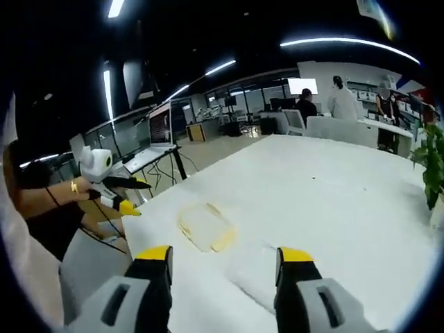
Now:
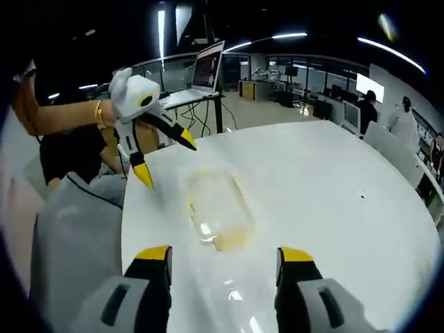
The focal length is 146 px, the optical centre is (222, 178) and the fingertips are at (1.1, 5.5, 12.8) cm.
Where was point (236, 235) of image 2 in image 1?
[223, 238]
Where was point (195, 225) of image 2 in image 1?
[193, 242]
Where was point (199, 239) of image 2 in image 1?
[199, 250]
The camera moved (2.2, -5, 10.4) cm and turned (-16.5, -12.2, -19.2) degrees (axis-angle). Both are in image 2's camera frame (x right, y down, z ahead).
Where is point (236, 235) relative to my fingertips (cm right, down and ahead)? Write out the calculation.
Same point in image 1: (223, 238)
Lens distortion: small
Without the rotation = (223, 238) rotated by (16.5, 12.2, 19.2) degrees = (241, 196)
Disparity in y = 196 - 235 = -39 px
Pixels from centre = 196 - 178 = 18 px
Depth = (focal length · move down - pixels from centre · move ahead) / disparity = (146 · (-5) - 18 · 10.4) / (-39) = (-730 - 187.2) / (-39) = -917.2 / (-39) = 23.5 cm
Right of the camera ≈ 2.3 cm
Down from the camera ≈ 9.8 cm
From the fingertips = (right, down, depth) - fingertips = (2.3, 9.8, 23.5) - (1.1, 5.5, 12.8) = (1.2, 4.3, 10.7) cm
Would the fingertips close on that exact spot? no
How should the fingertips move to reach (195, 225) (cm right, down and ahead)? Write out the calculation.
Same point in image 1: (193, 242)
Lens distortion: too large to triangulate
Depth ≈ 25.8 cm
Right of the camera ≈ -5.1 cm
Down from the camera ≈ 8.7 cm
From the fingertips = (right, down, depth) - fingertips = (-5.1, 8.7, 25.8) - (1.1, 5.5, 12.8) = (-6.2, 3.2, 13.0) cm
Would the fingertips close on that exact spot? no
